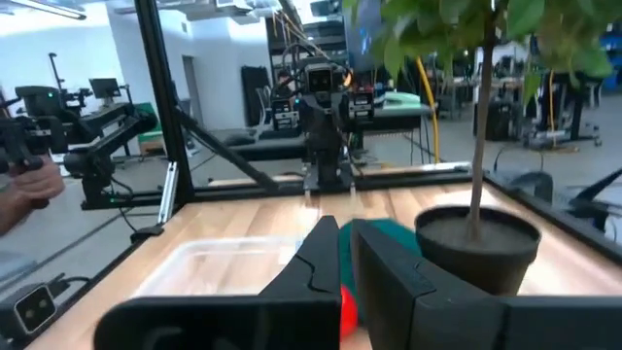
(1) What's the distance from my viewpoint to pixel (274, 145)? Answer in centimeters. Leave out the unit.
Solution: 112.0
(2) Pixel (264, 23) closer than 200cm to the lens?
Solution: No
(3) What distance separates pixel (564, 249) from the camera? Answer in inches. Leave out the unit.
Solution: 17.6
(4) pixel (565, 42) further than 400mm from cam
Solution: No
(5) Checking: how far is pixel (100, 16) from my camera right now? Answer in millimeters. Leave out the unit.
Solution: 4278
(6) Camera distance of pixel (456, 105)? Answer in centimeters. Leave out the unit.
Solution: 458.3
